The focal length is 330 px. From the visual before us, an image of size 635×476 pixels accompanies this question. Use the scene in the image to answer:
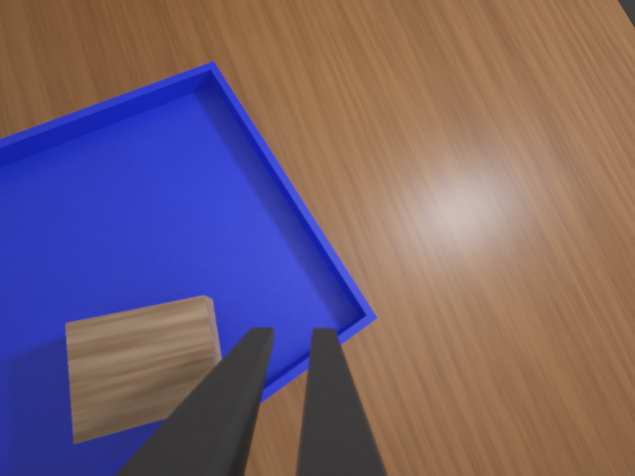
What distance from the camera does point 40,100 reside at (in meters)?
0.152

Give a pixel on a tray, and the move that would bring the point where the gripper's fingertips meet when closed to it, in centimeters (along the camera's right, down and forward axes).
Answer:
(149,238), offset (-6.7, -3.0, 4.2)

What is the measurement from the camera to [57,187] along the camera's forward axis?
14.2 cm

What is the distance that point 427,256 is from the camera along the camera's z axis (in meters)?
0.173

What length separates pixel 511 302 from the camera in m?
0.177

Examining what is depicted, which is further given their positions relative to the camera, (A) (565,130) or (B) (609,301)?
(A) (565,130)

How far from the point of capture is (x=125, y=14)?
6.71 inches

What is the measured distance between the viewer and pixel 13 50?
0.507ft

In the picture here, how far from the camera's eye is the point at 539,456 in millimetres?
160

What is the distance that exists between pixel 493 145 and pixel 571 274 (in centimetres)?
8.7

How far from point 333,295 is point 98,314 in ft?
0.327

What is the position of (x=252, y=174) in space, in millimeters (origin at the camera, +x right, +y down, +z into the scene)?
(-32, -32, 161)

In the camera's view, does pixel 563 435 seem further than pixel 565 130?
No

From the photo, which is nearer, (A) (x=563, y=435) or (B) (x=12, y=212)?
(B) (x=12, y=212)

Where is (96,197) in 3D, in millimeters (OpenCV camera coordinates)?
(-97, -18, 144)

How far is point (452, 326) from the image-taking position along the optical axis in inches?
6.56

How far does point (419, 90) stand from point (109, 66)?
0.552ft

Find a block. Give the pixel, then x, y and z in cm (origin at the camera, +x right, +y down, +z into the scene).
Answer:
(138, 364), at (-5.9, 4.2, 10.9)

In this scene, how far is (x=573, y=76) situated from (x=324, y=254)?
8.85 inches
